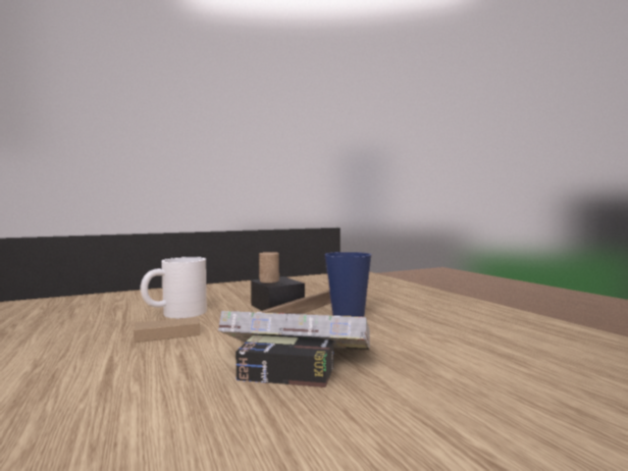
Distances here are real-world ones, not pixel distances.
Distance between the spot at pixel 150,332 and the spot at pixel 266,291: 19.1 cm
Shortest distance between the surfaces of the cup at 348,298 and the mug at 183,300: 20.6 cm
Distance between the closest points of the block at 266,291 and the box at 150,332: 11.7 cm
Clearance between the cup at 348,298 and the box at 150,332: 20.5 cm
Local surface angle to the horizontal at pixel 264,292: 90°
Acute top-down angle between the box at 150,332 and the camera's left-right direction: 20°
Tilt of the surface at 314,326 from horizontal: 63°
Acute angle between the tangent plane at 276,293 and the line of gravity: 0°
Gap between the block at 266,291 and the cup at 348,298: 5.0 cm
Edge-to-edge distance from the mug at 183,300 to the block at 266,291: 7.8 cm
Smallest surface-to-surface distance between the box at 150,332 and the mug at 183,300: 6.8 cm
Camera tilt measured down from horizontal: 4°
